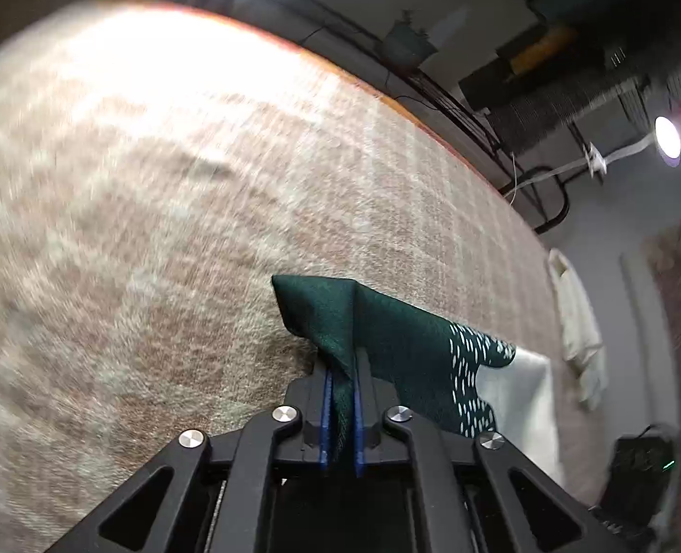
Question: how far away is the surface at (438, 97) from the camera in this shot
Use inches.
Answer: 31.2 inches

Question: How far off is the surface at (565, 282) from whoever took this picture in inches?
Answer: 15.2 inches

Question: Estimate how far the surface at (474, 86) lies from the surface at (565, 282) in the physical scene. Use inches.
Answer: 29.8 inches

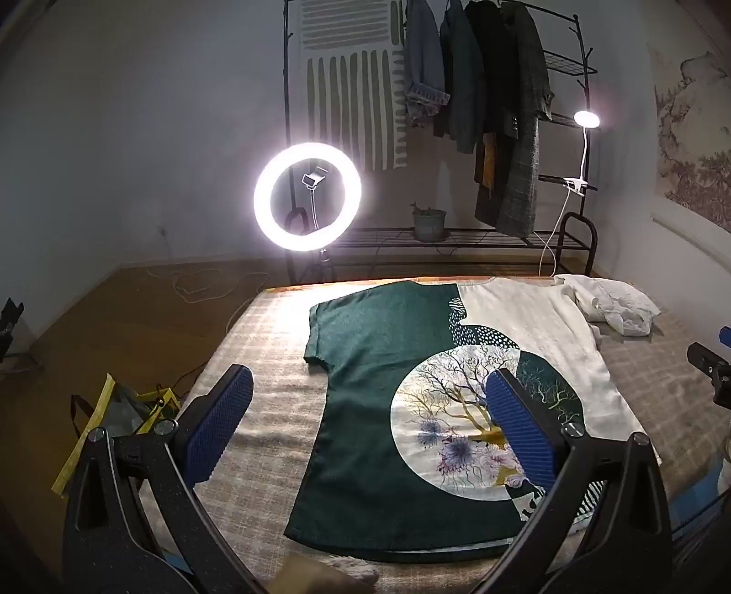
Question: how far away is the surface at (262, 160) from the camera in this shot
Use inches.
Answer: 55.9 inches

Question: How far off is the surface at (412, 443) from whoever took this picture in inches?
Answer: 12.0 inches

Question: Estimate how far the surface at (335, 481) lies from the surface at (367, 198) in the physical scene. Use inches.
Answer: 57.6 inches

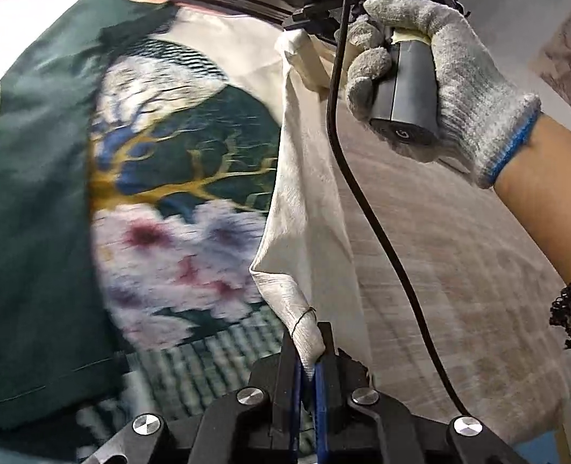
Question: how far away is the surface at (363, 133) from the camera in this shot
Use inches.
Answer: 13.7 inches

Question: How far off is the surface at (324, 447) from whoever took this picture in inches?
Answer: 2.5 inches

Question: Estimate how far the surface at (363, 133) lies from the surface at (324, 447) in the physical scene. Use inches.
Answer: 13.1 inches

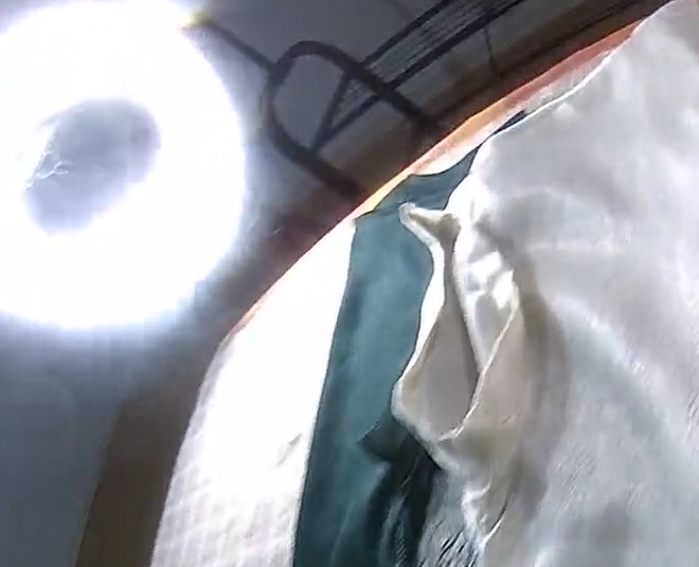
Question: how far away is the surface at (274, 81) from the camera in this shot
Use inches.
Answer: 45.3 inches

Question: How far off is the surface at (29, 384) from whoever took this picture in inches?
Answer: 100.6 inches

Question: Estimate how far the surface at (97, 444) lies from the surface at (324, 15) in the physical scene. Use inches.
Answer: 79.8 inches

